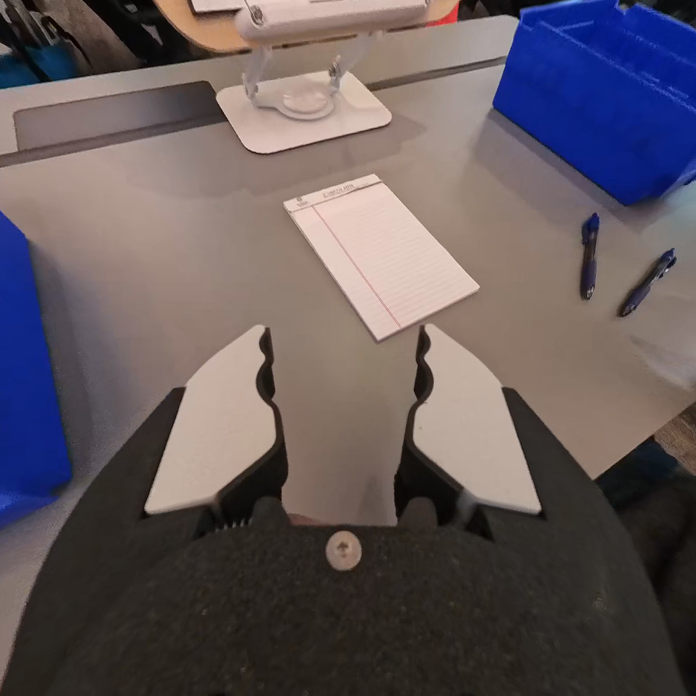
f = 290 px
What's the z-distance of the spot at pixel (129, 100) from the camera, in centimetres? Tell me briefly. Estimated at 41.5 centimetres.
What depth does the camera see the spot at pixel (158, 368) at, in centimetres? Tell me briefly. Roughly 24.9 centimetres from the viewpoint.
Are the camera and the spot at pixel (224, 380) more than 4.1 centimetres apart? Yes.
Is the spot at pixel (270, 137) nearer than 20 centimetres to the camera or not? No.
